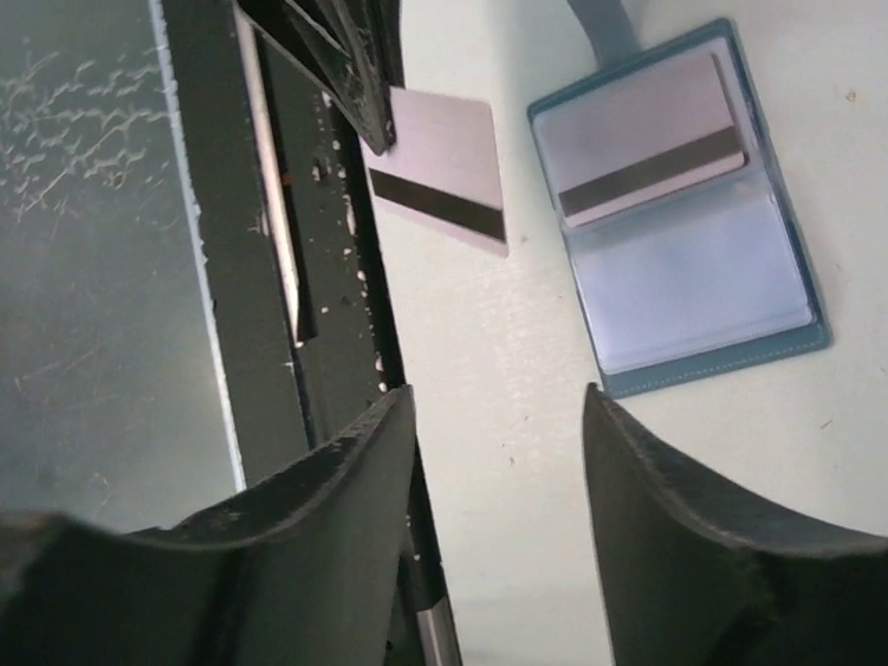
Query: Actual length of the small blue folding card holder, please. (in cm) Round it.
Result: 16 cm.
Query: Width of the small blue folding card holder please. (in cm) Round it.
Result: 10 cm.
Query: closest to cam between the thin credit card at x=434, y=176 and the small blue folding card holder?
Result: The thin credit card.
